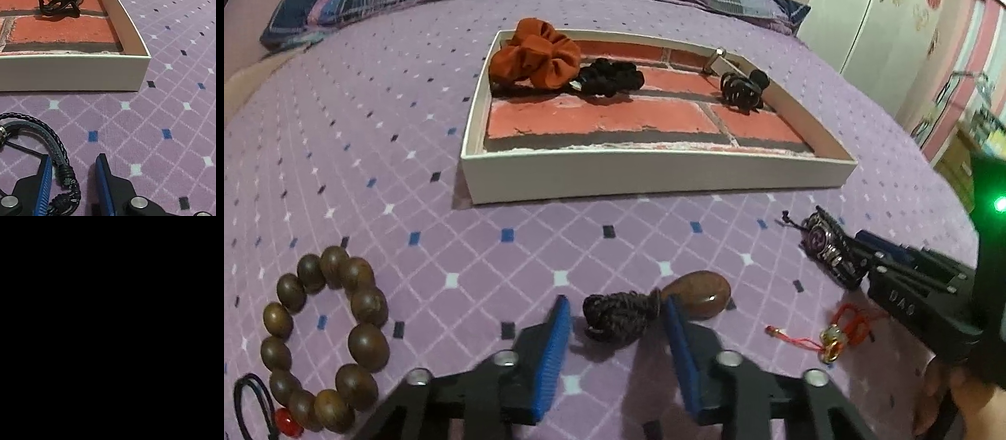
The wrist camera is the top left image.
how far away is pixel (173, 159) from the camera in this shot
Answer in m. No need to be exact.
0.14 metres

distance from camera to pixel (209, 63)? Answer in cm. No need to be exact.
22 centimetres

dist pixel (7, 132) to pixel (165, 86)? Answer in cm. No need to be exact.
13 centimetres

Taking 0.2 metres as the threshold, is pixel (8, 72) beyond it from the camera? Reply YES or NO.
NO

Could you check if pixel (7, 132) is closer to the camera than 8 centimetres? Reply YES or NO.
NO

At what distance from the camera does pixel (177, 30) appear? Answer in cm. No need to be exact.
26 centimetres

